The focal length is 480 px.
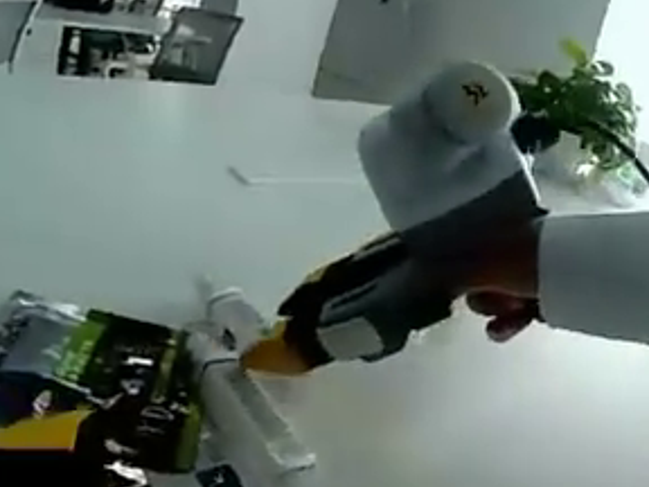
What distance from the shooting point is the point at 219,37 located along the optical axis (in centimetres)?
210.2

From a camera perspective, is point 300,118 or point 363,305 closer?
point 363,305

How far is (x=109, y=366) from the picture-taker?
271mm

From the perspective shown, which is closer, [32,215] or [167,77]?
[32,215]

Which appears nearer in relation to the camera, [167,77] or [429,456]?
[429,456]

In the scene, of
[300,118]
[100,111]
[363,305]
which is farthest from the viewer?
[300,118]

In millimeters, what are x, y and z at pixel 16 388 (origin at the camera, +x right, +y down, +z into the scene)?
(-182, 88, 227)

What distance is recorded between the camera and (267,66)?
293.6 cm

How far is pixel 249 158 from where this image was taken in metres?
0.693

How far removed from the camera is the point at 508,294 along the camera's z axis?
206mm

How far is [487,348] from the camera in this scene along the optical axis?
1.273 feet

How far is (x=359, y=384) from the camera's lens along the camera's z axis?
1.049ft

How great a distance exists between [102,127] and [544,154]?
1.009m

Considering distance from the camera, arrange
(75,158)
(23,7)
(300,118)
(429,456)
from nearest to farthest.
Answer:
(429,456) < (75,158) < (300,118) < (23,7)

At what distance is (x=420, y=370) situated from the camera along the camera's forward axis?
1.132 feet

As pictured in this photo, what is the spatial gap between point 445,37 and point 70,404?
3352mm

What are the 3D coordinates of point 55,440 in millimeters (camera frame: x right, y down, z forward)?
(-61, 45, 87)

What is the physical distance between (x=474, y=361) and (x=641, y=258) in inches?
8.65

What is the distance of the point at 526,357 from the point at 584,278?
226 millimetres

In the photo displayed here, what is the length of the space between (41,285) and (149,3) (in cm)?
367.0

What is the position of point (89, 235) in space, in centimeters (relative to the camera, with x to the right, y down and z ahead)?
(-21.8, -0.3, 40.2)

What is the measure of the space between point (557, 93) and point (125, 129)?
3.271 ft

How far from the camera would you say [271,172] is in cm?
66.2
